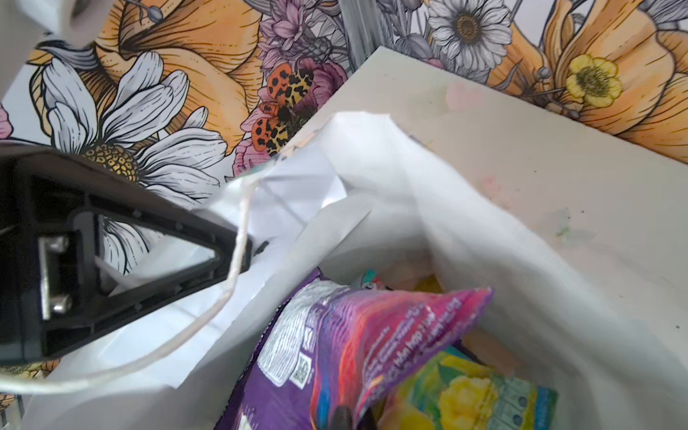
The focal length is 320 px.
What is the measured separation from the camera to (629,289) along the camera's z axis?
0.957 ft

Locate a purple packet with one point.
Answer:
(269, 412)

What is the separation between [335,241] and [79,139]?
1.210ft

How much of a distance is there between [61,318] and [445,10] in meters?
0.507

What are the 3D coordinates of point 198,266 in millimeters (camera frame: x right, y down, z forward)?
(-64, 22, 140)

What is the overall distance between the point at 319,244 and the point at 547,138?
352 mm

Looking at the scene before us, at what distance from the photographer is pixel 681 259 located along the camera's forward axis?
11.45 inches

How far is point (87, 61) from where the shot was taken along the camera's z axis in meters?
0.361

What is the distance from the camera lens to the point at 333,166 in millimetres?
153

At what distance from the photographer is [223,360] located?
0.581ft

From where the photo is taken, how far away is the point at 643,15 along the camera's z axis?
295 mm

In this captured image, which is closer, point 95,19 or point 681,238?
point 95,19

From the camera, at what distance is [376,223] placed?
20.8 centimetres

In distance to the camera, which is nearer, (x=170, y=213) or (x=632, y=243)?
(x=170, y=213)

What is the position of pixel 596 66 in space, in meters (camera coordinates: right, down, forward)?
(0.275, -0.150, 0.352)

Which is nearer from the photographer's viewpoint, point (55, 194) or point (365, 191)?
point (55, 194)

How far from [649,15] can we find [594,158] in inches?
5.06

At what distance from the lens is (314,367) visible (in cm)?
11.4
